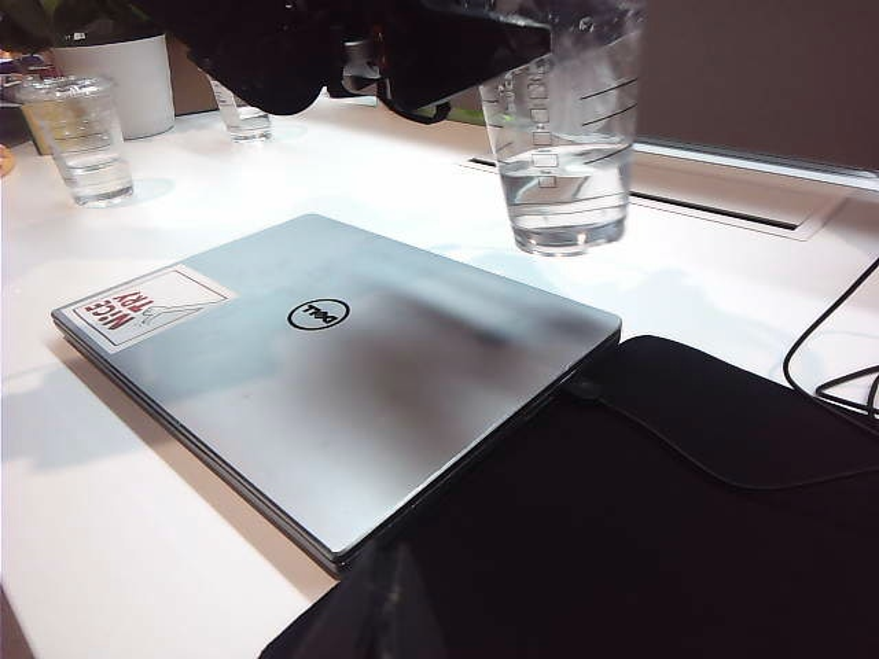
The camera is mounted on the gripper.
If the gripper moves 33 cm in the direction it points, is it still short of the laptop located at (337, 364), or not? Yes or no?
No.

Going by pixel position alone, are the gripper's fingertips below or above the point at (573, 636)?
Above.

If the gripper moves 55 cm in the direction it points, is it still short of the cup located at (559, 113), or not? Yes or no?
No.

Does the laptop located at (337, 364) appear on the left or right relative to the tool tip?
Left.

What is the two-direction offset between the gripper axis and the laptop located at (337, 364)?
5.9 cm left and 12.3 cm down.

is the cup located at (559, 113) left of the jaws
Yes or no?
No.

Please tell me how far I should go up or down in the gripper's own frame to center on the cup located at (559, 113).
1.2 cm up.

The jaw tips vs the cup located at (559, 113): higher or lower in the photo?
Lower.

